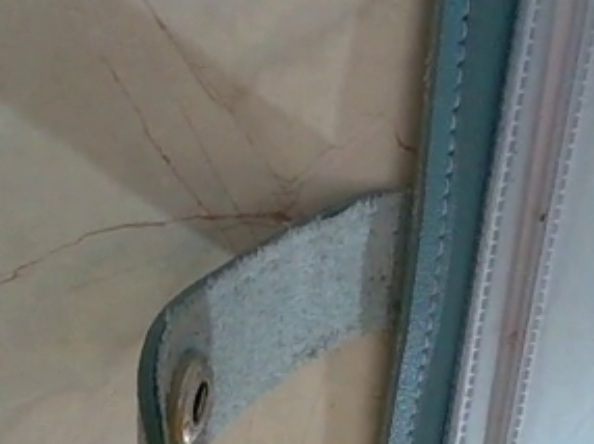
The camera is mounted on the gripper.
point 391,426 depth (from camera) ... 12 centimeters.
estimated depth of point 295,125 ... 11 centimeters.
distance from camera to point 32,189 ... 10 centimeters.
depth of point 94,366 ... 11 centimeters.
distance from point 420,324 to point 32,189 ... 6 centimeters.
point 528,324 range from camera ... 12 centimeters.
